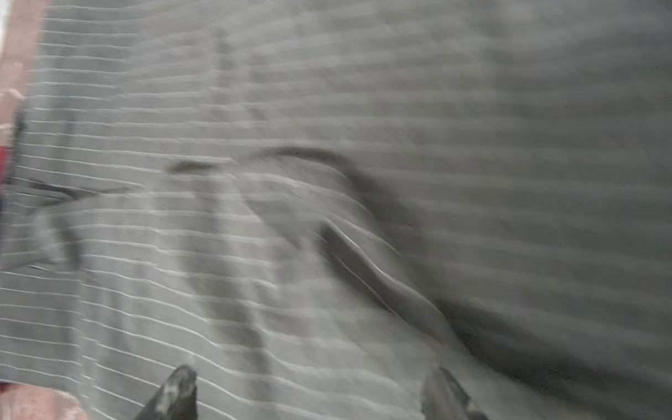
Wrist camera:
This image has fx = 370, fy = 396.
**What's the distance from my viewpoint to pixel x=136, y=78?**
I'd say 30.2 centimeters.

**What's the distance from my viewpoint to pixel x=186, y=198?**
I'd say 25.0 centimeters.

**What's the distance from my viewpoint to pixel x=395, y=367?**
I'd say 16.8 centimeters.

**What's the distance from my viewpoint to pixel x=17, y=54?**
I'd say 46.3 centimeters.

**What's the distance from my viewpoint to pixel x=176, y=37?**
I'd say 28.3 centimeters.

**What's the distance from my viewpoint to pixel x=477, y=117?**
I'd say 16.6 centimeters.

